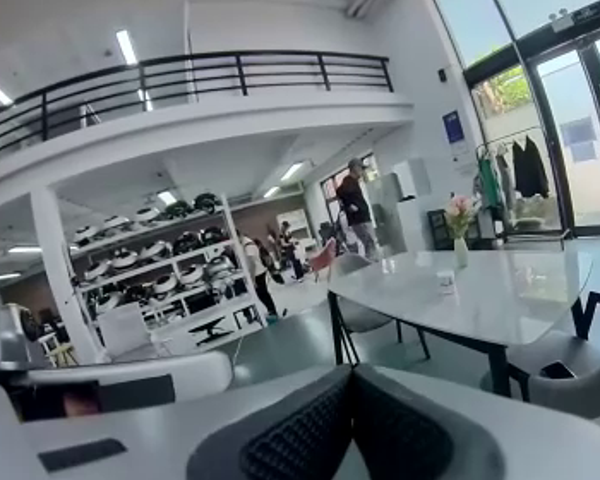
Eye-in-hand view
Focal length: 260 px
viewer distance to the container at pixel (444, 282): 0.75 metres
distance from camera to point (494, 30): 2.27 metres
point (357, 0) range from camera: 3.44 metres
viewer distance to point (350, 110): 3.44 metres
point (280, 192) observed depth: 6.37 metres
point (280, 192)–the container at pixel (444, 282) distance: 5.85 metres
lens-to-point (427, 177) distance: 3.88 metres
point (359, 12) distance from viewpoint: 3.72 metres
